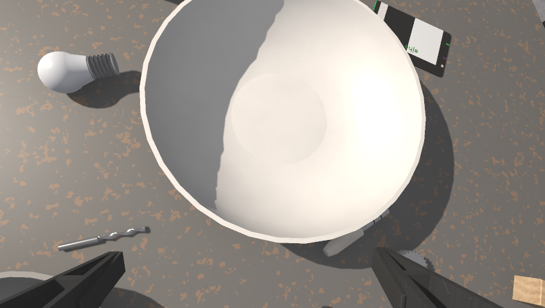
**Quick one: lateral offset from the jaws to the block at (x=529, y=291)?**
right by 21.4 cm

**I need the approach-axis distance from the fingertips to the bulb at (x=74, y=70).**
11.4 cm

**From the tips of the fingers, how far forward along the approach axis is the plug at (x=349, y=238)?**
10.3 cm

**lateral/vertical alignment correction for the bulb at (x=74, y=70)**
left by 12.7 cm / up by 7.4 cm

